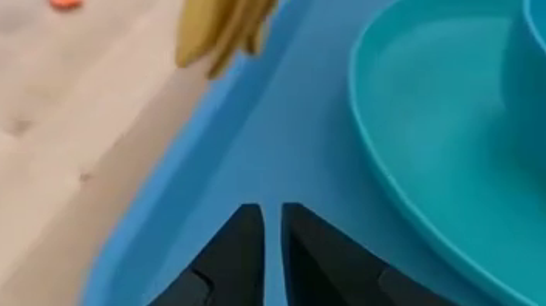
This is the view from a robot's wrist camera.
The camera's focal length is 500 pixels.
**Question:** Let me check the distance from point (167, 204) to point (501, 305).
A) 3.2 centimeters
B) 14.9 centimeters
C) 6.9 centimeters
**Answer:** B

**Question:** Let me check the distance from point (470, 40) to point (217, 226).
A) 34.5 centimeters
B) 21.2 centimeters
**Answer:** B

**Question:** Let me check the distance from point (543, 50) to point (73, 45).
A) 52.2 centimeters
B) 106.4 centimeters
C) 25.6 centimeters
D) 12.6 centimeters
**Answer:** C

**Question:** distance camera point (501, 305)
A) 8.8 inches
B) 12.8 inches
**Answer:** A

